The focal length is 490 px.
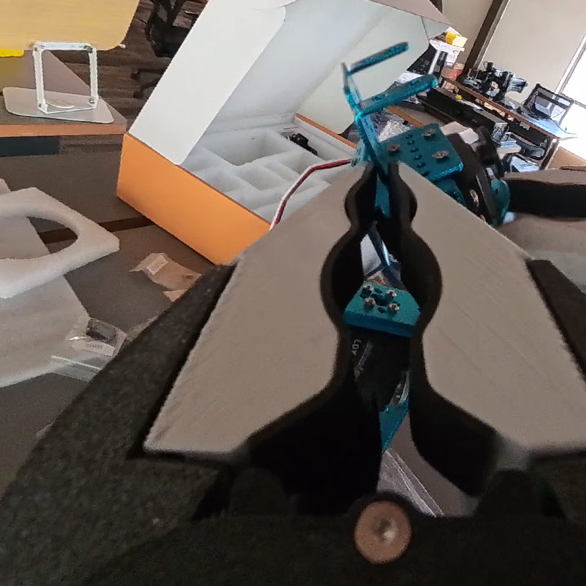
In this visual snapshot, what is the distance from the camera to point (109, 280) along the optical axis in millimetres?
520

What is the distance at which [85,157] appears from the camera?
0.689 metres

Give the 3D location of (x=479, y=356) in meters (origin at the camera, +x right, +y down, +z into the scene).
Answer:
(0.030, 0.009, 0.074)

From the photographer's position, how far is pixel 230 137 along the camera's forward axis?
0.709 metres

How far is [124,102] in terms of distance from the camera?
11.325 feet

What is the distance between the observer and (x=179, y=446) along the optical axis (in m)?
0.072

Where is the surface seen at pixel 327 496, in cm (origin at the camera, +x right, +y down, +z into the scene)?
(2.4, 10.5, 28.6)

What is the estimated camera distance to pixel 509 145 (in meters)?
2.736

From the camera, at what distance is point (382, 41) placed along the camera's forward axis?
0.677 m

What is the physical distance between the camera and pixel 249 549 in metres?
0.057

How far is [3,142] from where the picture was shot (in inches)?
50.75

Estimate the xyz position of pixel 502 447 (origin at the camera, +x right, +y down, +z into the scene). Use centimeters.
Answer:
(2.8, 2.0, 6.5)
